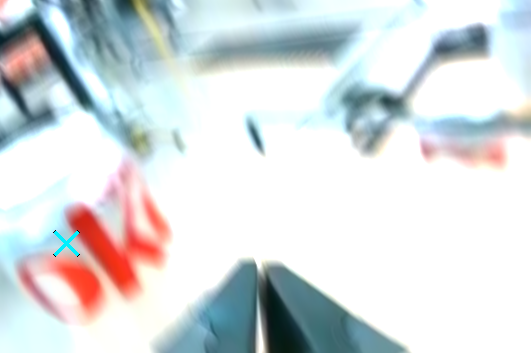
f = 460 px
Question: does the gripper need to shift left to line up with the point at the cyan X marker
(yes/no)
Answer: Yes

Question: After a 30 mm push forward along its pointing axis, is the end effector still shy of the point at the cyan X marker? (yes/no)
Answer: Yes

